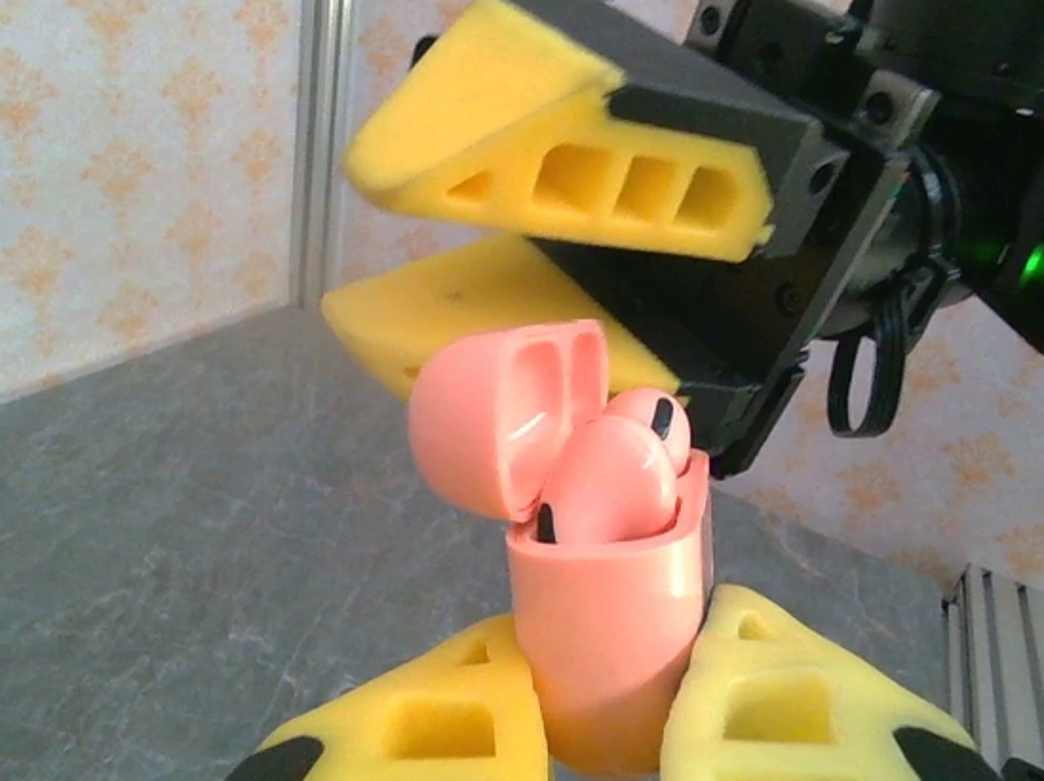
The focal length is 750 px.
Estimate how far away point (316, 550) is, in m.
0.50
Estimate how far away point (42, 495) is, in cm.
48.9
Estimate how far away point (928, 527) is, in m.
0.67
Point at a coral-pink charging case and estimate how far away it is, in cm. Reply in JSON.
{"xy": [605, 612], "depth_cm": 7.4}
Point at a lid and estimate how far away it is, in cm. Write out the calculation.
Position in the image: (501, 400)
Edges: (508, 329), (508, 519)
Size in the image = 519 - 329 = 190 px
Actual size: about 2.0 cm
Distance from the camera = focal length * actual size / size in the image = 750 * 2.0 / 190 = 7.9 cm
